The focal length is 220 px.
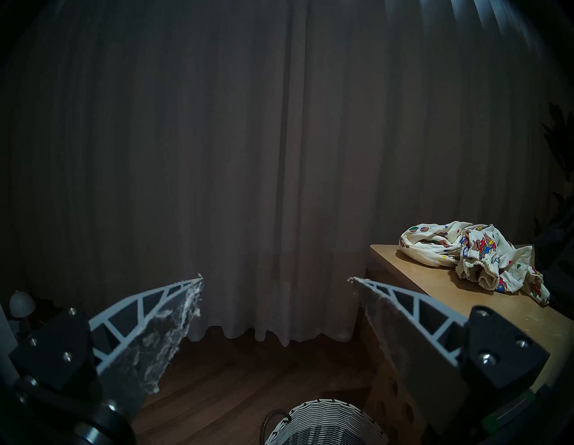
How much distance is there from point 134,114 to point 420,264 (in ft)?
3.91

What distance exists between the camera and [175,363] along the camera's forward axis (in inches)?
37.46

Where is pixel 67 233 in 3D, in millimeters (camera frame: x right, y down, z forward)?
(-1172, 64, 988)

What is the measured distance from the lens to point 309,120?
3.059 feet

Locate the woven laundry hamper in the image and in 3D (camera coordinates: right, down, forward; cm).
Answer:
(323, 416), at (11.2, 54.2, 52.6)

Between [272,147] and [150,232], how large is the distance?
2.315 feet

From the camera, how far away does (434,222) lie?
108.3 cm

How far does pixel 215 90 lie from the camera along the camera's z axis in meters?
0.90

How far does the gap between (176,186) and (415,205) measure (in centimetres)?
116.9

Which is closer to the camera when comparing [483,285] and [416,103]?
[483,285]

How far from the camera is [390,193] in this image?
1.05 m

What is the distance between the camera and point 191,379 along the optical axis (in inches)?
34.73

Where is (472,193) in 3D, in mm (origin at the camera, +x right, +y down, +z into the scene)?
(1023, -149, 1041)

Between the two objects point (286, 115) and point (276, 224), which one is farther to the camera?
point (276, 224)

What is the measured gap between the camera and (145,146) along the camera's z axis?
91.3 centimetres

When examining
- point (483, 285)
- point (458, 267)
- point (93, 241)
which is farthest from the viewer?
point (93, 241)

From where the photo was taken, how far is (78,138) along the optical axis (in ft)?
2.90

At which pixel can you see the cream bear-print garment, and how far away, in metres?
(466, 254), 0.327 metres

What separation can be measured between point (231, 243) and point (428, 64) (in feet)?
4.35
